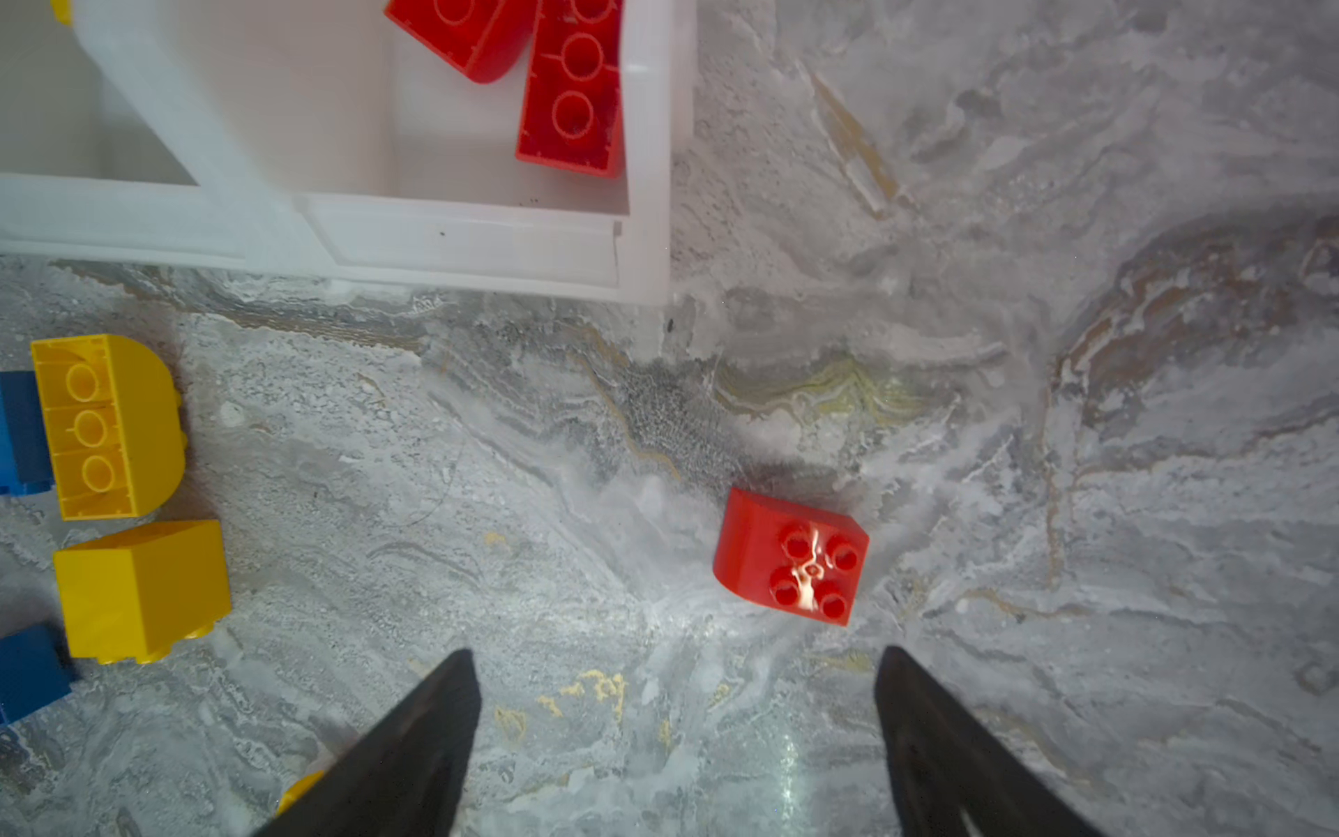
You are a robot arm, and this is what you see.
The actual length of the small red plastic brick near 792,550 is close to 4.9 cm.
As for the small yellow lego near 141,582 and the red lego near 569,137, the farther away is the small yellow lego.
